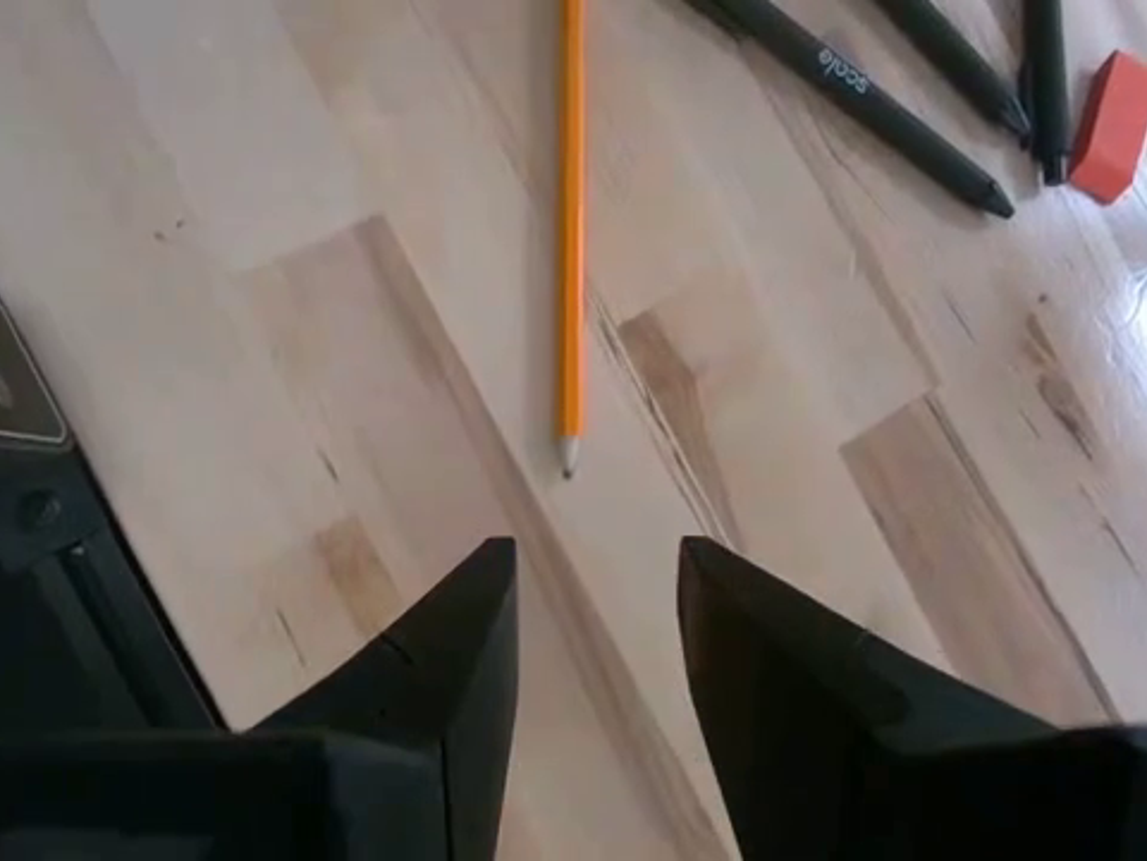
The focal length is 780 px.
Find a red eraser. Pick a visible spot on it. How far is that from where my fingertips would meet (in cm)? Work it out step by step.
Where the fingertips would meet: pixel (612, 563), depth ≈ 10.9 cm
Red eraser: pixel (1129, 82), depth ≈ 26.0 cm
Ahead = object depth − fingertip depth = 26.0 − 10.9 = 15.1 cm
Right of the fingertips ≈ 19.0 cm
Down from the fingertips ≈ -13.6 cm
Distance = √(ahead² + right² + down²) = √(15.1² + 19.0² + (-13.6)²) = 27.8 cm
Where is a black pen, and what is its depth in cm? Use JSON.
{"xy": [985, 194], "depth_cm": 24.3}
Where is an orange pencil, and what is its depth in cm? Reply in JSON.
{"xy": [572, 94], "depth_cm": 22.0}
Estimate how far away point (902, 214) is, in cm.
24.6
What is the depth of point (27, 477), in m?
0.17
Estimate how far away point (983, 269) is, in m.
0.25
